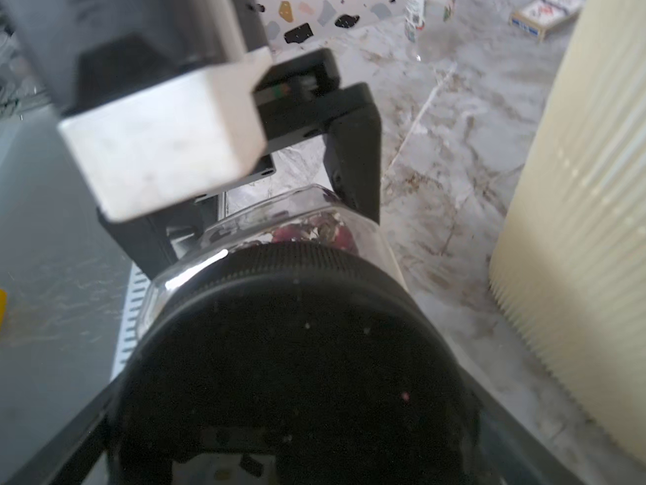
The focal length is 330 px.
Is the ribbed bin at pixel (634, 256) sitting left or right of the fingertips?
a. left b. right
b.

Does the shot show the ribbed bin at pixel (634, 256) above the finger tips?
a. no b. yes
b.

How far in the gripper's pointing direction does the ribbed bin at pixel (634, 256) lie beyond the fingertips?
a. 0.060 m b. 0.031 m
a.

